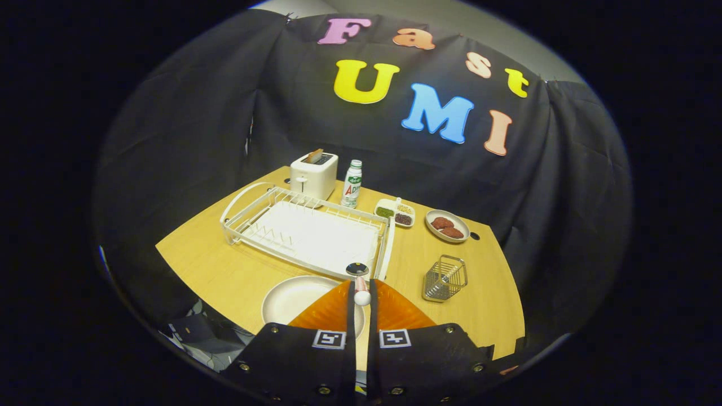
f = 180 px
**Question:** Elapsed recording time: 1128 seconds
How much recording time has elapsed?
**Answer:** 1128 seconds

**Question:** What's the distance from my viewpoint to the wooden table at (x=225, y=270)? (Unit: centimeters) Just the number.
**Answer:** 32.7

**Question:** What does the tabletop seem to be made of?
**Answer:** It seems to be made of light-colored wood or a wood-look laminate.

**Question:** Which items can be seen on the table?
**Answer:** There is a toaster, a white and green bottle, a dish rack, a divided dish, a plate of reddish-brown food, a wire basket and an empty plate.

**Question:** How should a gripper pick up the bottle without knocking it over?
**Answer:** Close gently around the middle of its body and lift it straight up, keeping it upright.

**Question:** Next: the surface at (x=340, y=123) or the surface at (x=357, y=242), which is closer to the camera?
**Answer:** surface at (x=357, y=242)

